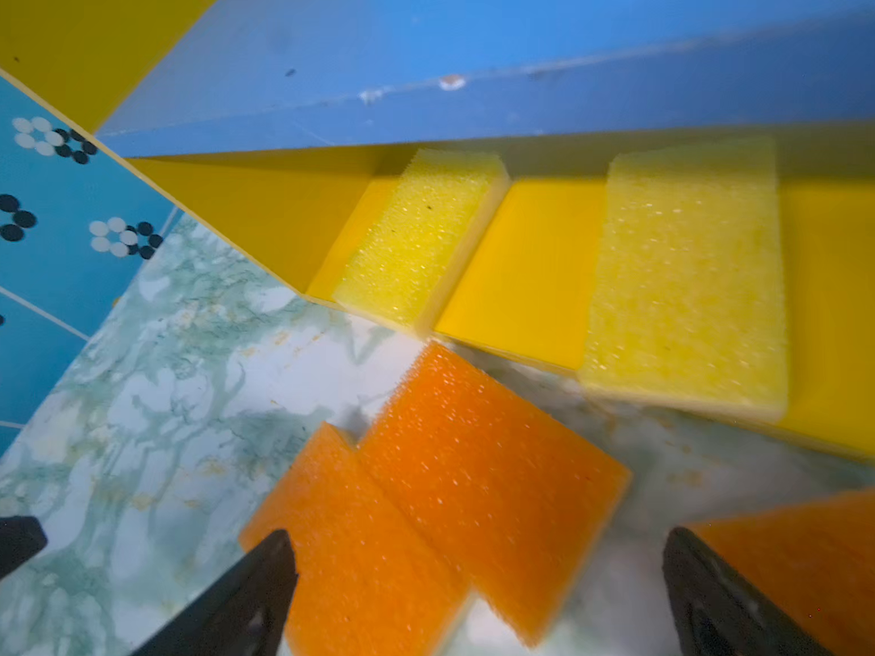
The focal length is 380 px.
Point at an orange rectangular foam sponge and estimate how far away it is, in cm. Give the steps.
Location: (506, 488)
Endpoints: (376, 419), (584, 561)
Size in the image = √((584 − 376)² + (561 − 419)²) = 252 px
Actual size ≈ 11.0 cm
Distance from the camera = focal length × actual size / size in the image = 380 × 11.0 / 252 = 16.6 cm
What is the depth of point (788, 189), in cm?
17.5
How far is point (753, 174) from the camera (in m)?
0.161
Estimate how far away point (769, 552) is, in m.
0.117
